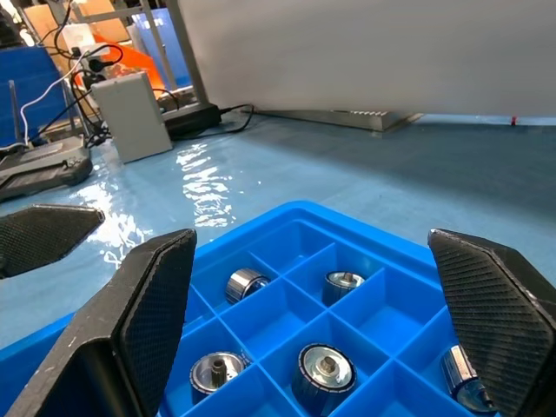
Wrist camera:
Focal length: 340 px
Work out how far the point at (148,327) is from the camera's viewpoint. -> 6.7 centimetres
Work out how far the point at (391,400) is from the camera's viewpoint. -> 17.7 centimetres
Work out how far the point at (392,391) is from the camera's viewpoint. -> 17.6 centimetres
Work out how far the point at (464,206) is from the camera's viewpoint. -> 34.2 centimetres
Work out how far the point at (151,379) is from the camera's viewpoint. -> 6.8 centimetres
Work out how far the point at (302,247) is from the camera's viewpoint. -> 29.9 centimetres
